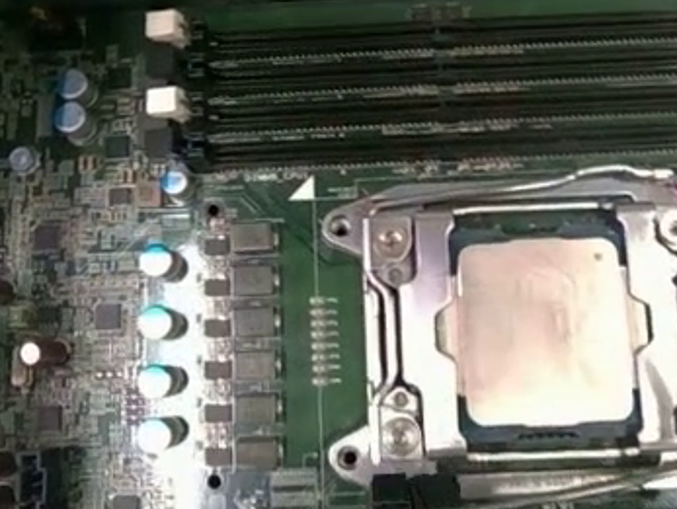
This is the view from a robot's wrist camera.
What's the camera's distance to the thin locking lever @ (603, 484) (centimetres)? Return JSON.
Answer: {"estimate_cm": 18.1}
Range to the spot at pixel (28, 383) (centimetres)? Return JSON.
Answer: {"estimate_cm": 19.3}
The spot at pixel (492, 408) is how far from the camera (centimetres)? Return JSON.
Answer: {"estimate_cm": 17.9}
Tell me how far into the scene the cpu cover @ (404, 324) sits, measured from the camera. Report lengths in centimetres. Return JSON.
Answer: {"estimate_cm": 18.5}
